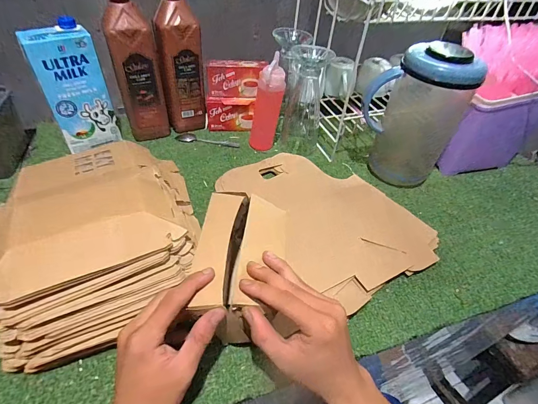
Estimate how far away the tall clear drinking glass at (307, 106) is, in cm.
60.5
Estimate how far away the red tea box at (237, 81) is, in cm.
63.4
